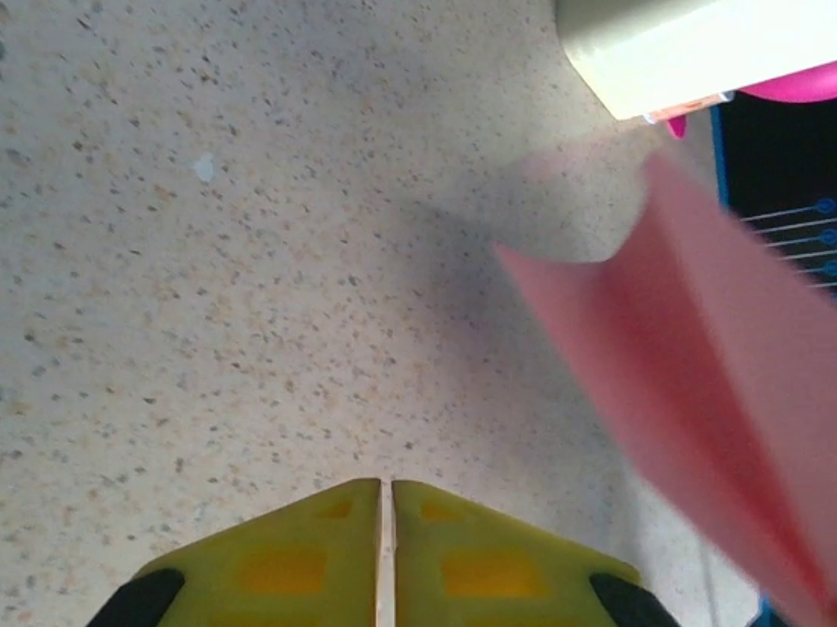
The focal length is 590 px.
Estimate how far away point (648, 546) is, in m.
0.418
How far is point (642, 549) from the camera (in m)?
0.411
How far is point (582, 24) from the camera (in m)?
0.401
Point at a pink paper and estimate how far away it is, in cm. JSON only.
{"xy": [715, 363], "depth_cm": 21.4}
